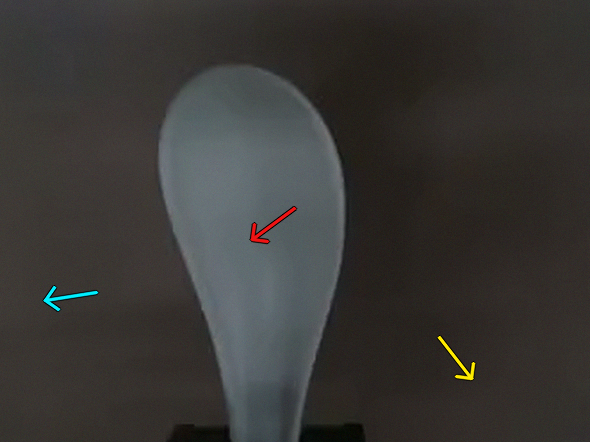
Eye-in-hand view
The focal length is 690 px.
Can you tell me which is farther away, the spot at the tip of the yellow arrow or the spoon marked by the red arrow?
spot at the tip of the yellow arrow
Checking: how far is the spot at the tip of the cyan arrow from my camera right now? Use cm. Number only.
22.7
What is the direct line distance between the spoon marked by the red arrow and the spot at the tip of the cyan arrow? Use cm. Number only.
11.5
